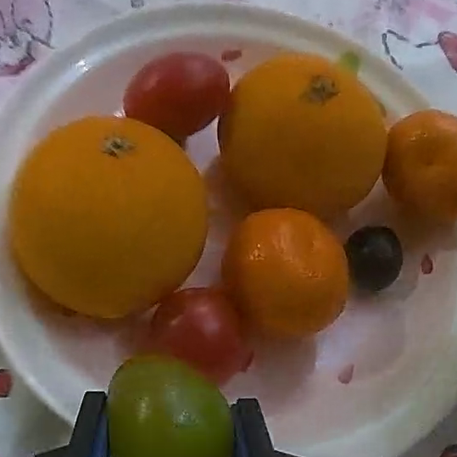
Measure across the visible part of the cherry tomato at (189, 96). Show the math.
True span ~ 3.2 cm
Edges: (139, 71), (222, 113)
Span in the image = sqrt((222 - 139)**2 + (113 - 71)**2) = 93 px
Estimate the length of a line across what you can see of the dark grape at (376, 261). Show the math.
True span ~ 2.5 cm
Edges: (368, 225), (383, 289)
Span in the image = sqrt((383 - 368)**2 + (289 - 225)**2) = 66 px
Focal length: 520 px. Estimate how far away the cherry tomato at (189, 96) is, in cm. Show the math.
Depth = focal length * true span / span in the image = 520 * 3.2 / 93 = 17.9 cm
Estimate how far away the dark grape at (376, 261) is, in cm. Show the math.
Depth = focal length * true span / span in the image = 520 * 2.5 / 66 = 19.7 cm
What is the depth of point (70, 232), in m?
0.140
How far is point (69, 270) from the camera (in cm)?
14.5
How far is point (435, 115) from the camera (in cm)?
17.0
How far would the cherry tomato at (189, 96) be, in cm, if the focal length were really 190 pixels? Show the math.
Depth = focal length * true span / span in the image = 190 * 3.2 / 93 = 6.5 cm
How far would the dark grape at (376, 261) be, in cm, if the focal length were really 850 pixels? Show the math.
Depth = focal length * true span / span in the image = 850 * 2.5 / 66 = 32.2 cm
